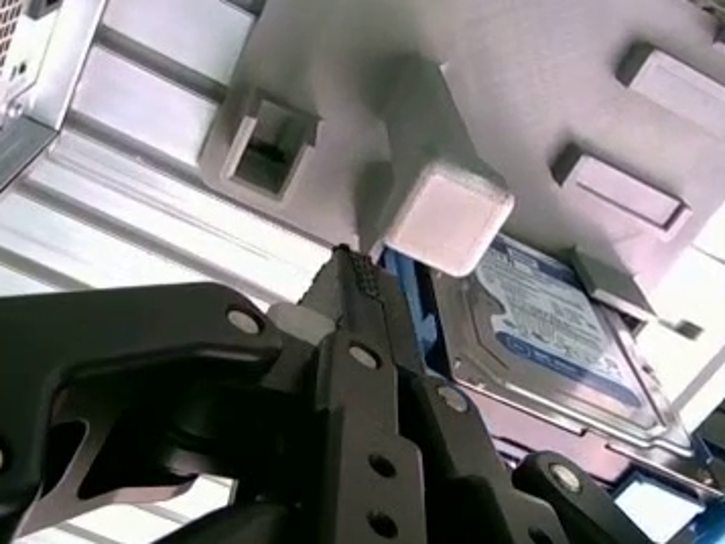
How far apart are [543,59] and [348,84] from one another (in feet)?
0.263

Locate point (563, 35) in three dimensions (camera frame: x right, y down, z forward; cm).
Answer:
(8.0, -9.4, 34.1)

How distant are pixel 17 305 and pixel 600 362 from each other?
240 millimetres

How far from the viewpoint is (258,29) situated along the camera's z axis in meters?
0.336

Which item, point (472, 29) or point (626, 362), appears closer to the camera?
point (626, 362)

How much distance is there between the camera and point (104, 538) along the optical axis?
1.517ft

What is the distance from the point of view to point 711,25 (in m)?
0.341

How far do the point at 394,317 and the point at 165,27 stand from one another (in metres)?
0.242

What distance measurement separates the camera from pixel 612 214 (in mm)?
373

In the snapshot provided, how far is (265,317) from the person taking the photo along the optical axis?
11.9cm

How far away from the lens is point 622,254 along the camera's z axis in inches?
15.08

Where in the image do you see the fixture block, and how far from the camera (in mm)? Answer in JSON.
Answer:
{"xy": [691, 94], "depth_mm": 342}

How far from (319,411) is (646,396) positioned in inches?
8.57

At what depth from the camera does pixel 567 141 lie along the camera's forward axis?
1.181 ft

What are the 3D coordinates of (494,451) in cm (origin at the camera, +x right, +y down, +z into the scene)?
(1.9, 2.6, 11.6)

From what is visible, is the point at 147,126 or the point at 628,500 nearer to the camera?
the point at 628,500

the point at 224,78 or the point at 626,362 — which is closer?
the point at 626,362

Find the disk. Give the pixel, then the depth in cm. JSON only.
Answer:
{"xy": [555, 333], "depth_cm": 29.6}

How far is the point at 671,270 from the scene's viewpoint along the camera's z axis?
15.62 inches
